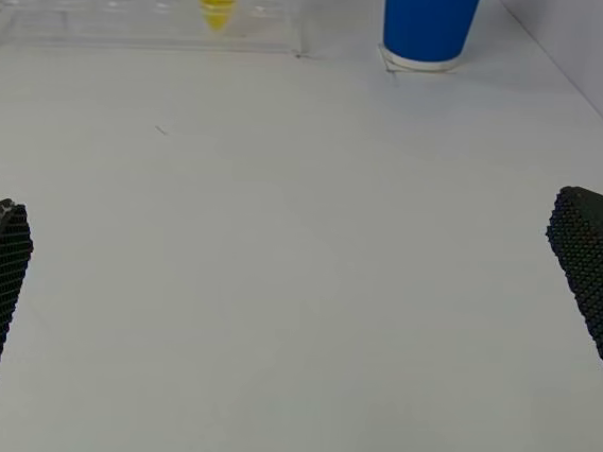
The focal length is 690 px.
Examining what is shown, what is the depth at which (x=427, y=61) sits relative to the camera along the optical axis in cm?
51.6

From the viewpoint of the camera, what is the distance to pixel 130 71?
1.587ft

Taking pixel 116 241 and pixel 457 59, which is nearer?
pixel 116 241

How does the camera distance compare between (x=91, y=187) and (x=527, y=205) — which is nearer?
(x=91, y=187)

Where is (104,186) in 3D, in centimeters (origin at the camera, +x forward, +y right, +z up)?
(36.9, -10.8, 2.2)

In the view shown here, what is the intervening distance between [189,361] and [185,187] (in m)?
0.126

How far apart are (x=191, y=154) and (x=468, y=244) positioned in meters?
0.163

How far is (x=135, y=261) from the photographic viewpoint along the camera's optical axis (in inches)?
12.72

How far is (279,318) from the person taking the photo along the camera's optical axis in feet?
0.989

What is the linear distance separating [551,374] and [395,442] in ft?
0.259

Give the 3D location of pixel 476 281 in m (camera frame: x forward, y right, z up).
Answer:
(0.335, 0.081, -0.026)

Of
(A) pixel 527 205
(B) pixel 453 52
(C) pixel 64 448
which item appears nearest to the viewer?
(C) pixel 64 448

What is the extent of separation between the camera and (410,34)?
1.654 feet

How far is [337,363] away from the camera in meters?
0.284

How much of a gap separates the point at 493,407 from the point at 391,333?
51 millimetres

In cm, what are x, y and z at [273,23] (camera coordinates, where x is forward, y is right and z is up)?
(53.6, -2.3, 15.5)

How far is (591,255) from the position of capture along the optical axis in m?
0.118

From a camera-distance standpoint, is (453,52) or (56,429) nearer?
(56,429)

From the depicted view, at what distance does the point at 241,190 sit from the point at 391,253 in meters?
0.089

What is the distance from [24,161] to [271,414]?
21.8 centimetres

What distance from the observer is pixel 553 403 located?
0.918 feet

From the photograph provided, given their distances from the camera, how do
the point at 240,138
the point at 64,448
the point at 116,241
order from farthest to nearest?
1. the point at 240,138
2. the point at 116,241
3. the point at 64,448

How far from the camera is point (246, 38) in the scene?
1.729ft
